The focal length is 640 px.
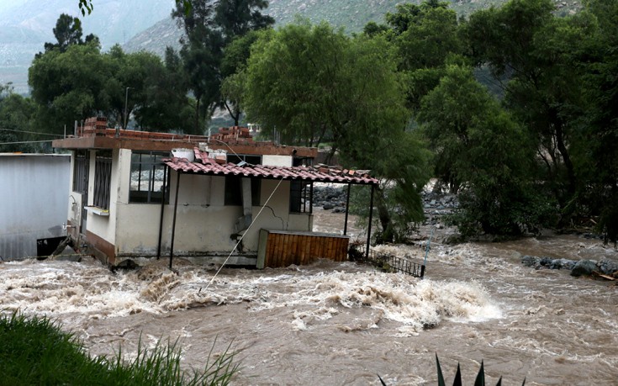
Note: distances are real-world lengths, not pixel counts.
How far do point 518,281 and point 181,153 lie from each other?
9.64 metres

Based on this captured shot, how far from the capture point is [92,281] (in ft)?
46.5

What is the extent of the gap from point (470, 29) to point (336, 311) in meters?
23.2

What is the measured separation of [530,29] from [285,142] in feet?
41.6

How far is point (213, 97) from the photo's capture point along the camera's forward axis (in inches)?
2040

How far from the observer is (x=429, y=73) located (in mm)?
40594

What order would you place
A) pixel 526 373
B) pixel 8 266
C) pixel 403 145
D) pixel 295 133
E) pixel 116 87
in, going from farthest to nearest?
pixel 116 87
pixel 295 133
pixel 403 145
pixel 8 266
pixel 526 373

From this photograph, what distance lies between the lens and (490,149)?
2548cm

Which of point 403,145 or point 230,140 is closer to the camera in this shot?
point 230,140

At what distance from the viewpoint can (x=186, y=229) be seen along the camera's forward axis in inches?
623

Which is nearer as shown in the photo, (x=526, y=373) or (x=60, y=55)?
(x=526, y=373)

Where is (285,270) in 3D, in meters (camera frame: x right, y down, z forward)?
(-0.56, 1.85, 15.44)

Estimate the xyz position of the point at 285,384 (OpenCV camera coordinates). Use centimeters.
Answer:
(-32, 264, 886)

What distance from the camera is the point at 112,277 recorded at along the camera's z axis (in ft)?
47.6

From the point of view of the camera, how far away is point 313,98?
25.3 meters

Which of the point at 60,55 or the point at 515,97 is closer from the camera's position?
the point at 515,97

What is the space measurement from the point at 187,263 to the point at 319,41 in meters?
13.4

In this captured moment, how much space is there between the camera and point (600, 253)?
2264 cm

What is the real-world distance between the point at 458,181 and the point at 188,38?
114 feet

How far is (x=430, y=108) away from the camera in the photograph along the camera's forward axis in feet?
98.3

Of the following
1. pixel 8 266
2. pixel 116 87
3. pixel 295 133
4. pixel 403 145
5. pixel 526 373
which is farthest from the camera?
pixel 116 87

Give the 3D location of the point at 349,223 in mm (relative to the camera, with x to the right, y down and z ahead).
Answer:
(1954, 1466, 31203)

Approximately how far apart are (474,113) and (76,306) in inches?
770
